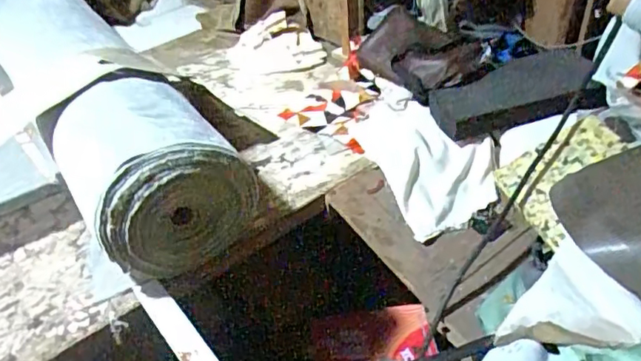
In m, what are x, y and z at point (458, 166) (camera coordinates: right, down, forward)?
(0.264, -0.028, 1.079)

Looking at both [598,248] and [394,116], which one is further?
[394,116]

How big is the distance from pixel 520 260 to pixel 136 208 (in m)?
0.636

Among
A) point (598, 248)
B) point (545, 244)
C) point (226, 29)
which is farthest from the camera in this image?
point (226, 29)

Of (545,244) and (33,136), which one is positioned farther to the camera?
(33,136)

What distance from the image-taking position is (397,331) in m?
1.122

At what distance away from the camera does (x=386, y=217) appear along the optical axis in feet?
3.311

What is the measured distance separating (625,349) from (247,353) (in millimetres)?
632

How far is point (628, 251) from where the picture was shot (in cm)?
76.4

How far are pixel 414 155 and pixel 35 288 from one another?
0.701 m

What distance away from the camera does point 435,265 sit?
977 mm

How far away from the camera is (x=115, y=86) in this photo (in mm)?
936

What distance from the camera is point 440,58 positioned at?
44.15 inches

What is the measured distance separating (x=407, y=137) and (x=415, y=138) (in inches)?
0.62

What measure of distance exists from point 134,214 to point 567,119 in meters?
0.776

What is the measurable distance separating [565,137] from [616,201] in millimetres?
243

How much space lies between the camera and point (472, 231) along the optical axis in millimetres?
1018

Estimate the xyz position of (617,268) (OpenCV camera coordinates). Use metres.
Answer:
(0.402, 0.120, 0.764)

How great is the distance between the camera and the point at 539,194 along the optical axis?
0.989 m

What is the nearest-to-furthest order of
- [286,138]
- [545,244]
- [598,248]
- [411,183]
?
[598,248], [545,244], [411,183], [286,138]

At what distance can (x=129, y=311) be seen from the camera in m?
0.867

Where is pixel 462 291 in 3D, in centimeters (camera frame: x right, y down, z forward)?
(24.1, 18.9, 95.5)

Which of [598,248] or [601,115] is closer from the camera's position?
[598,248]
